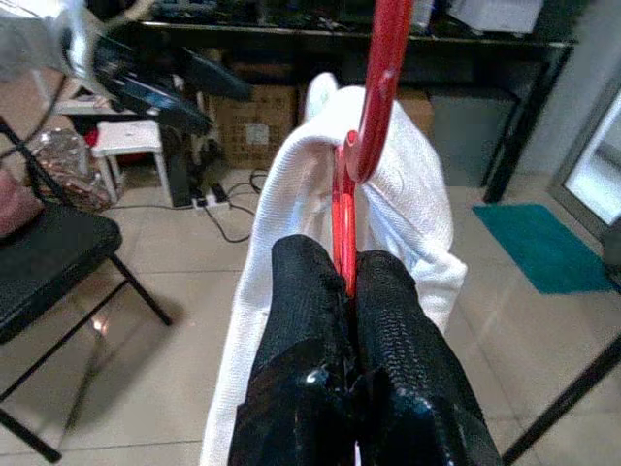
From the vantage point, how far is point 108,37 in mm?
275

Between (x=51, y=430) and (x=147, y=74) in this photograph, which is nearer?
(x=147, y=74)

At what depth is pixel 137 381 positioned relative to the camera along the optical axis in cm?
95.5

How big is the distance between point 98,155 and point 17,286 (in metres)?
0.807

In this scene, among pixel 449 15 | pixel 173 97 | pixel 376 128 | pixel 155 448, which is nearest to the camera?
pixel 376 128

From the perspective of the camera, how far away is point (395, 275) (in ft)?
0.264

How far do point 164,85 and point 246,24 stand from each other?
3.414ft

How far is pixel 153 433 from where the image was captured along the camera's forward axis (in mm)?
868

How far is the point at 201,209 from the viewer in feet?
5.030

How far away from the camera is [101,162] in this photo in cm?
148.8

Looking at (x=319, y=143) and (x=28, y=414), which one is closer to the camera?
(x=319, y=143)

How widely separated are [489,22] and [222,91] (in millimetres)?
1235

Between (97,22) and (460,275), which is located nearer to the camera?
(460,275)

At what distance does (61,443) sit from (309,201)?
103.4cm

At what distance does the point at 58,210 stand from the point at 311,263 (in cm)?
104.2

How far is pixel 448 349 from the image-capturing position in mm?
65

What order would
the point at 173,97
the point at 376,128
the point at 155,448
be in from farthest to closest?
the point at 155,448, the point at 173,97, the point at 376,128

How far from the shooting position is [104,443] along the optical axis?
865mm

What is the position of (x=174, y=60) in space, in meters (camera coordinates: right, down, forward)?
(-0.101, -0.128, 0.296)

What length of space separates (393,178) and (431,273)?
0.113 feet

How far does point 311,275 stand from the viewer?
7.5cm

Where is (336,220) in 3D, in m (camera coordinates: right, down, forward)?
(0.007, -0.002, 0.100)

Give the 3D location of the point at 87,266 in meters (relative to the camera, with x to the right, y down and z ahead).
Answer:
(-0.469, 0.079, 0.835)
